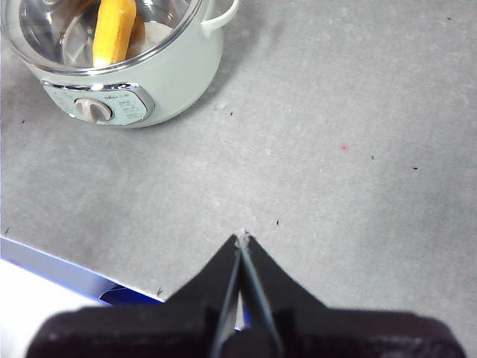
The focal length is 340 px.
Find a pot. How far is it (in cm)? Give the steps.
Position in the image: (171, 82)
Edges: (24, 64), (219, 64)
Size in pixels = 219 - 24 = 195 px
Real size ≈ 22.1 cm
Depth = focal length · real size / size in pixels = 340 · 22.1 / 195 = 38.5 cm
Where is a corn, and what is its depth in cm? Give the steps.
Position in the image: (115, 29)
Edges: (95, 30), (130, 36)
Size in pixels = √((130 - 95)² + (36 - 30)²) = 36 px
Real size ≈ 4.3 cm
Depth = focal length · real size / size in pixels = 340 · 4.3 / 36 = 40.6 cm
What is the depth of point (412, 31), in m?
0.489
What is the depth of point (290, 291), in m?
0.087
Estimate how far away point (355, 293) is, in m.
0.384
